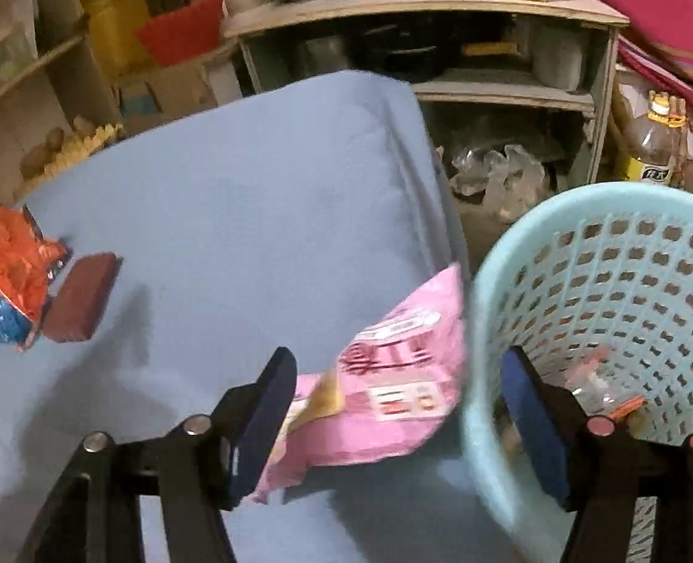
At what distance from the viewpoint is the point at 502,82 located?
628 millimetres

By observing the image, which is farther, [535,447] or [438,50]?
[438,50]

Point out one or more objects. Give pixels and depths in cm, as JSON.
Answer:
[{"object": "pink wrapper", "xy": [394, 388], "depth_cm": 12.7}, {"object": "light-blue perforated basket", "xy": [638, 199], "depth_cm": 18.3}, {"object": "oil bottle", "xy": [654, 144], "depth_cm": 63.4}]

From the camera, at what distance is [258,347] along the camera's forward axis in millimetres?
195

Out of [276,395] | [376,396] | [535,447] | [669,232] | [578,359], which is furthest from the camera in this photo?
[578,359]

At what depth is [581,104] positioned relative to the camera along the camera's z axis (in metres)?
0.54

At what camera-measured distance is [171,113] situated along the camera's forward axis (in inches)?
27.40

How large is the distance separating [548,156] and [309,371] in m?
0.86

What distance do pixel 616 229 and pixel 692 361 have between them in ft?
0.49

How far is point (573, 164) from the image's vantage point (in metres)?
0.73

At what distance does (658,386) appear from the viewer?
24.8cm

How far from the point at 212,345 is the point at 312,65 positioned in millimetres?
751

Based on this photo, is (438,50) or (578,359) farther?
(438,50)

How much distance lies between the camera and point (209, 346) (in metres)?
0.20

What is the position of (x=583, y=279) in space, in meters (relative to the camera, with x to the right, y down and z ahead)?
(0.170, 0.001, 0.233)

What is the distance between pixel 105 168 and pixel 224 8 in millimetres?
619

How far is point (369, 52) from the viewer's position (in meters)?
0.69

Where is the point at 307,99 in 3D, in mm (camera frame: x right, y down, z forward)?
(-48, -203, 388)
